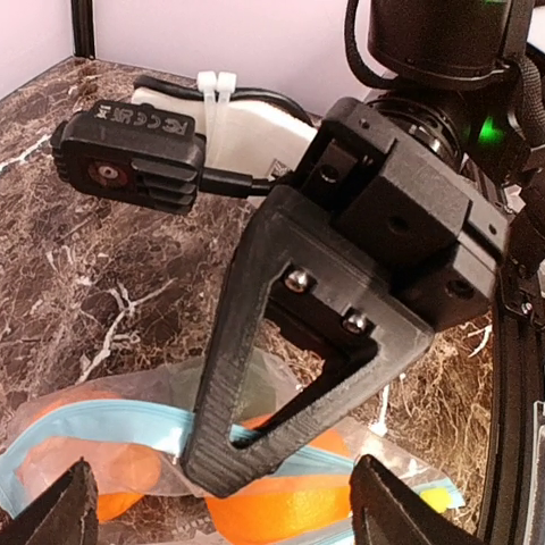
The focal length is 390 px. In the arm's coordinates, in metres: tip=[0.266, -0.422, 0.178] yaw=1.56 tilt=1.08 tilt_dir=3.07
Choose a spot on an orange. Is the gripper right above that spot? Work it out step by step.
Orange: at (275, 510)
Spot straight below the gripper: (223, 482)
Gap right in the image: about 0.023 m
Gap up in the image: about -0.007 m
Image right, in the arm's axes = (cos(yaw), sin(yaw)) = (cos(1.56), sin(1.56)) = (0.011, 1.000)
Image up, in the arm's axes = (-sin(yaw), cos(yaw)) = (-1.000, 0.011)
Move = gap right * image right + gap up * image up = 0.023 * (0.011, 1.000) + (-0.007) * (-1.000, 0.011) = (0.007, 0.023) m
Target = tip + move = (0.266, -0.422) + (0.007, 0.023) = (0.273, -0.399) m
Distance to move = sqrt(0.007^2 + 0.023^2) = 0.024 m
Lined up (within 0.02 m)? 0.024 >= 0.02, so no
